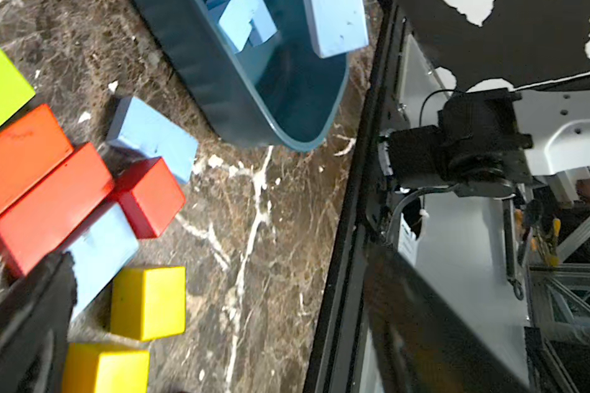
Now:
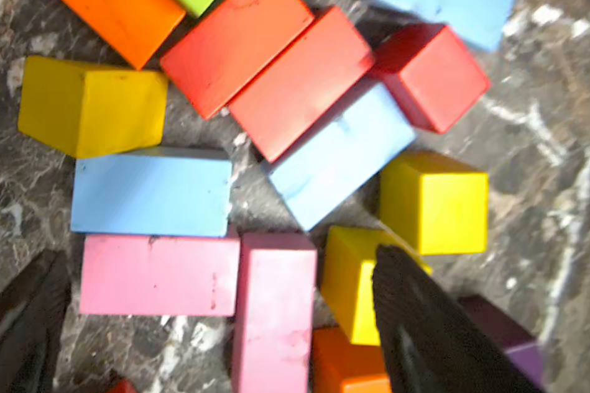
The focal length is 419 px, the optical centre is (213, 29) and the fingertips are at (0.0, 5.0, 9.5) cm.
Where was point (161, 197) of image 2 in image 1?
out of view
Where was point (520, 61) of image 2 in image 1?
[202, 192]
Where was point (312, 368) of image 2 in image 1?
out of view
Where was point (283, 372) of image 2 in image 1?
out of view
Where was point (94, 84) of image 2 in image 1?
out of view
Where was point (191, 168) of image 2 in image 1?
out of view
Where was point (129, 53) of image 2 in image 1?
out of view
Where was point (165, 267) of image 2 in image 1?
out of view
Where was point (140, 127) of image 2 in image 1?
out of view
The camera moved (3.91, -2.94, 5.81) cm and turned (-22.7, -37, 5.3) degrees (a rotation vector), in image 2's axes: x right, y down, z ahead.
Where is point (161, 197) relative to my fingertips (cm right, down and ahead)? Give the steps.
Match in image 1: out of view, so can't triangulate
Estimated depth ≈ 16.0 cm
Right of the camera ≈ -2.0 cm
Down from the camera ≈ 6.0 cm
From the fingertips = (right, down, depth) - fingertips = (-2.0, 6.0, 16.0) - (0.0, 5.0, 9.5) = (-2.0, 1.0, 6.5) cm
Is that point where the fingertips would close? no
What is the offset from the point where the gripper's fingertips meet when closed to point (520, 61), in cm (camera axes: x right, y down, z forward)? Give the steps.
Match in image 1: (202, 192)
Lens distortion: small, but non-square pixels can throw off triangulation
Estimated depth ≈ 20.0 cm
Right of the camera = (x - centre x) * depth / focal length = (520 - 213) * 20.0 / 419 = 14.7 cm
Down from the camera = (y - centre y) * depth / focal length = (61 - 29) * 20.0 / 419 = 1.5 cm
From the fingertips = (right, down, depth) - fingertips = (14.7, 1.5, 20.0) - (0.0, 5.0, 9.5) = (14.7, -3.5, 10.5) cm
Is that point where the fingertips would close? no
